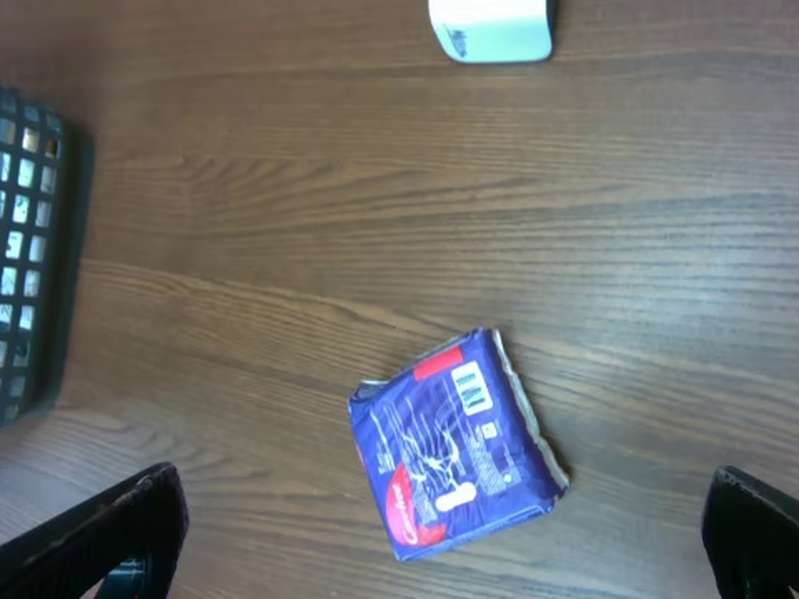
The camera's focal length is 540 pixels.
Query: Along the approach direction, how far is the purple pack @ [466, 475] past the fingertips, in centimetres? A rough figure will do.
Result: 21 cm.
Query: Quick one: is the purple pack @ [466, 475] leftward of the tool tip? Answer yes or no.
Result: No.
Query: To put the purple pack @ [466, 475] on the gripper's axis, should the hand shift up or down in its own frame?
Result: Down.
